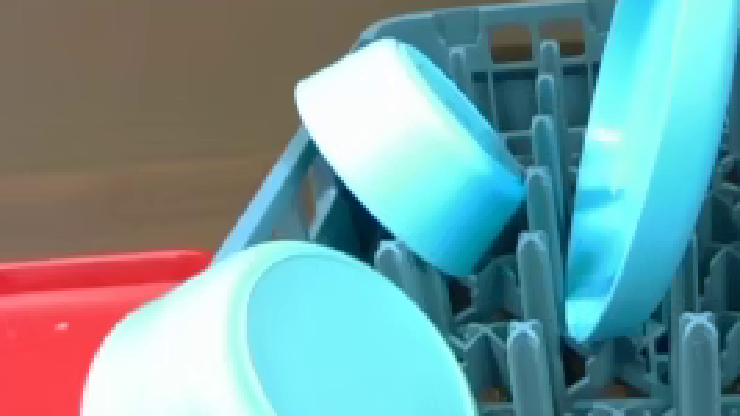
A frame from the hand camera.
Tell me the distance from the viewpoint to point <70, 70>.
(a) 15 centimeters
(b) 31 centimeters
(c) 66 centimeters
c
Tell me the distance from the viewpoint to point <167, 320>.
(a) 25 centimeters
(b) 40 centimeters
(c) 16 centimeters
a
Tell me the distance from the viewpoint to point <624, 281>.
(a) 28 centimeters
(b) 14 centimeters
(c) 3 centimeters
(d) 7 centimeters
a
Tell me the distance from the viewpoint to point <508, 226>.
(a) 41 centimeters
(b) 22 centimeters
a
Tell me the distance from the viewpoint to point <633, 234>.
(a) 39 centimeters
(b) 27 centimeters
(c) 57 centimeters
b
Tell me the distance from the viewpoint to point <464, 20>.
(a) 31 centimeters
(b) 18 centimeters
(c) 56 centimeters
c
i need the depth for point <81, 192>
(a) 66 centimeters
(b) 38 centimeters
a
